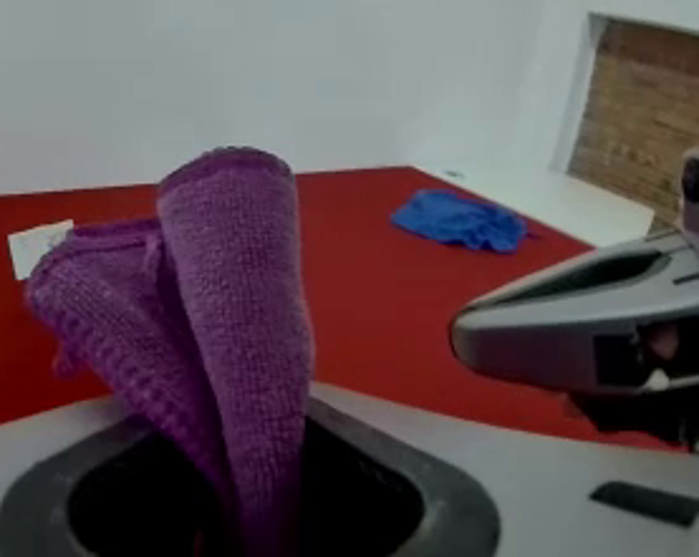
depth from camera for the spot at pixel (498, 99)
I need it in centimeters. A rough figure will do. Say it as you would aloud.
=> One hundred twenty-seven centimetres
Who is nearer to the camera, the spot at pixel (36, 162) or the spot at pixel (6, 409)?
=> The spot at pixel (6, 409)
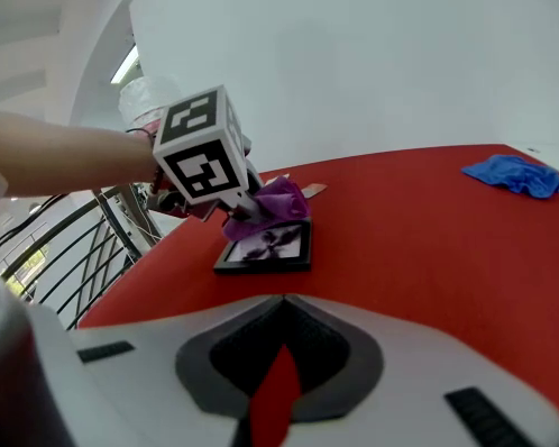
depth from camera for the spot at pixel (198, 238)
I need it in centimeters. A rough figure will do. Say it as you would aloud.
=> Thirty-nine centimetres
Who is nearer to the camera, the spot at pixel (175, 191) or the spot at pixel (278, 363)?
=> The spot at pixel (278, 363)
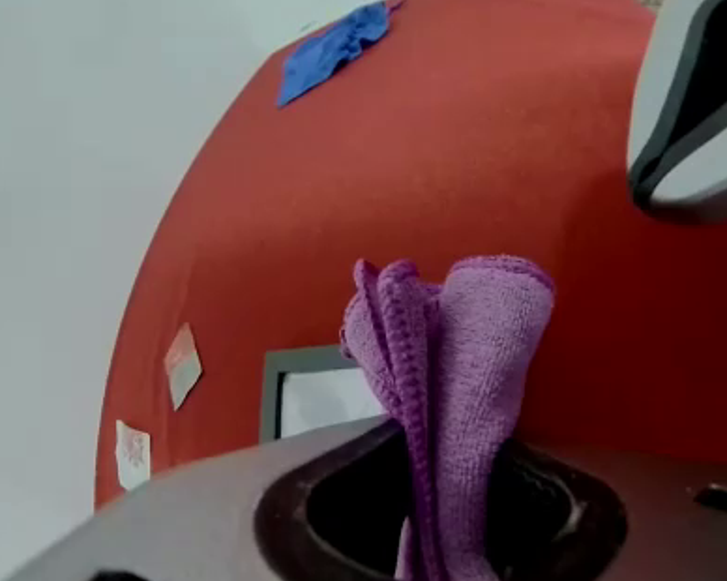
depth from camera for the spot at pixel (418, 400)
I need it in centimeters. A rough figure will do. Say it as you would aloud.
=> Eight centimetres
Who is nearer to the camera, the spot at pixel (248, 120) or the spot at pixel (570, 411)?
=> The spot at pixel (570, 411)
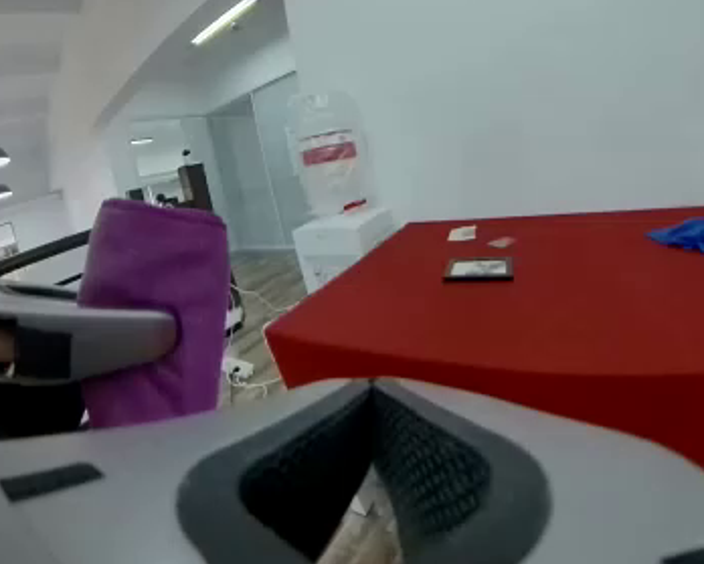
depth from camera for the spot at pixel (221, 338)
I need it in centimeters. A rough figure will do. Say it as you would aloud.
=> Sixteen centimetres
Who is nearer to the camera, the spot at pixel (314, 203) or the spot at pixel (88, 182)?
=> The spot at pixel (314, 203)
